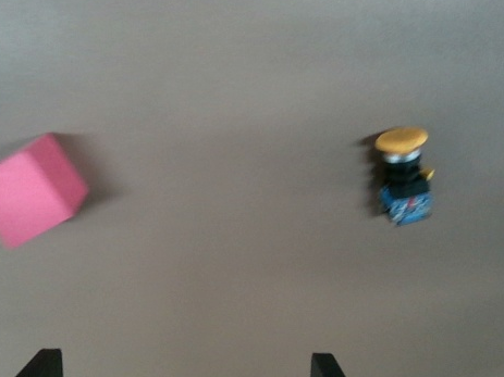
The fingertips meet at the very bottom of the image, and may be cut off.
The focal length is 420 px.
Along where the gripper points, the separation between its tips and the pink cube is 0.151 m.
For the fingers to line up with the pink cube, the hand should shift 0.121 m to the left.
